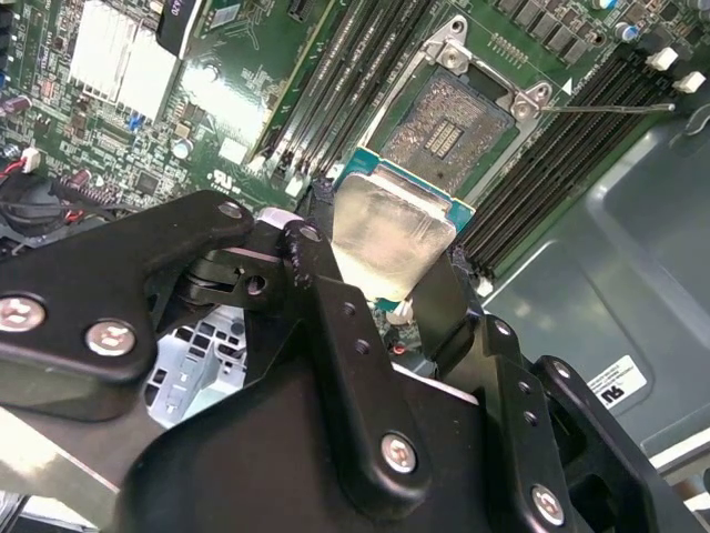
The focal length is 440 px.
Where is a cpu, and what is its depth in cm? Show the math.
Position in the image: (393, 223)
Opposite edges: (333, 201), (434, 261)
Apparent span = √((434 - 333)² + (261 - 201)²) = 117 px
Physical span ≈ 4.1 cm
Depth = focal length · physical span / apparent span = 440 · 4.1 / 117 = 15.4 cm
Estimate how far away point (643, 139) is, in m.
0.237
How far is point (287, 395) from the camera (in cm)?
7.0
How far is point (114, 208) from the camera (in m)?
0.264
